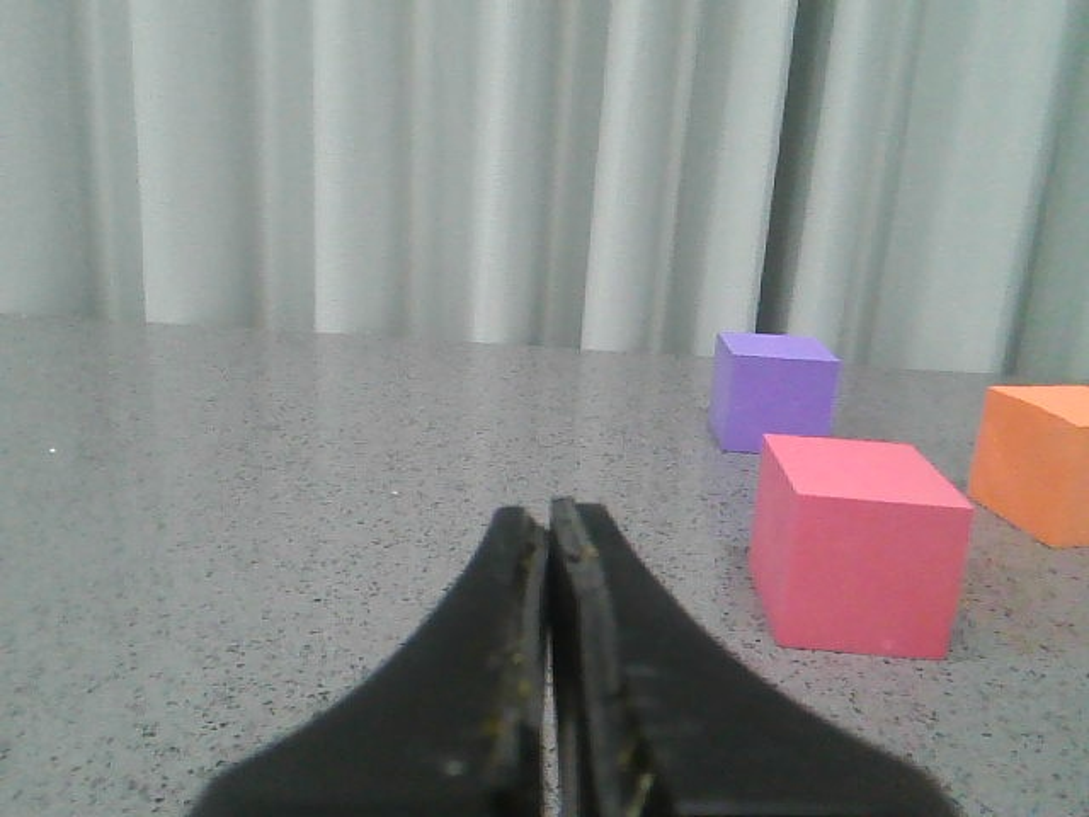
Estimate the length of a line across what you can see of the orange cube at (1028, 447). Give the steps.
True span: about 7.4 cm
Edges: (1028, 385), (1028, 533)
Span in pixels = 533 - 385 = 148 px
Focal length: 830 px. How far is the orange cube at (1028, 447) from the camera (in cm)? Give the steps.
Depth = focal length * true span / span in pixels = 830 * 7.4 / 148 = 41.5 cm
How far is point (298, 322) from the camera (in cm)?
74.4
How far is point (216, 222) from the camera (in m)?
0.713
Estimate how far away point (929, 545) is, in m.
0.289
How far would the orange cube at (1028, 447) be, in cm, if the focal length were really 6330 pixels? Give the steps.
Depth = focal length * true span / span in pixels = 6330 * 7.4 / 148 = 316.5 cm
